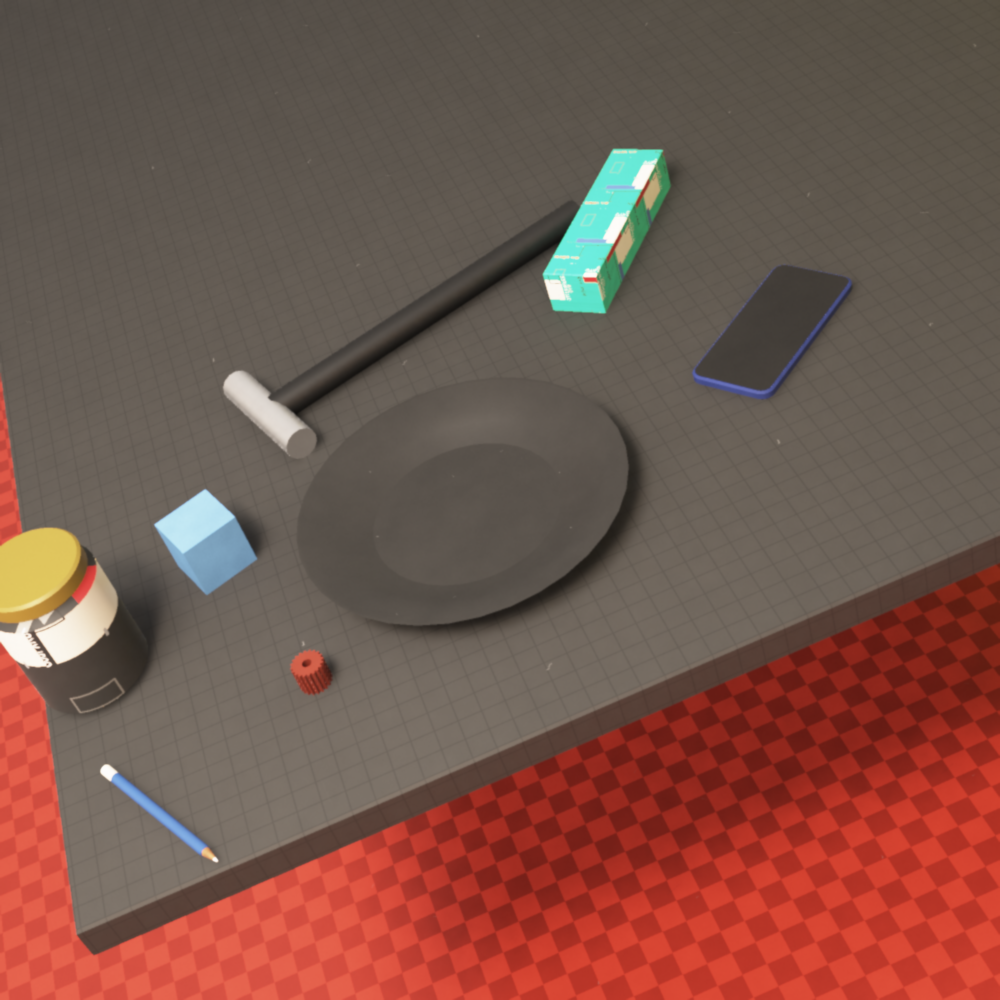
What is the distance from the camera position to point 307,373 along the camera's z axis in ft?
4.263

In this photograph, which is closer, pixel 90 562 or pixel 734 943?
pixel 90 562

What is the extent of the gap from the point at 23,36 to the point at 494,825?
1.116 meters

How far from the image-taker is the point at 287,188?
61.46 inches

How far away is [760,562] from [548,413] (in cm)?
22.1

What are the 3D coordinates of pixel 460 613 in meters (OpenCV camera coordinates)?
(-0.026, 0.076, 1.075)

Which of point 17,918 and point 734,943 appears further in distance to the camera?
point 17,918

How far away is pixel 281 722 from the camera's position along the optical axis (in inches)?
42.36

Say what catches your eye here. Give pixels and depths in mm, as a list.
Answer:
- jar [66, 622]: 1067 mm
- box [607, 231]: 1308 mm

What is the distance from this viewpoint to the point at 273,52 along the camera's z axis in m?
1.773

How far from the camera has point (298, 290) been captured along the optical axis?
4.699 feet

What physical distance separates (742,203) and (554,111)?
0.266m

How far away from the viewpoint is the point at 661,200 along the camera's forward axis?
1.382 meters

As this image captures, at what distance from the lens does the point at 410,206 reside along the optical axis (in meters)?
1.482

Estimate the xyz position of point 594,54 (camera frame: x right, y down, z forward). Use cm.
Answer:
(9.4, -44.2, 159.2)

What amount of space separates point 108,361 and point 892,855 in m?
0.941

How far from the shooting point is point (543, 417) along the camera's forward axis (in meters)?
1.206

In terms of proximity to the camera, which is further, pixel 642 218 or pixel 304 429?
pixel 642 218
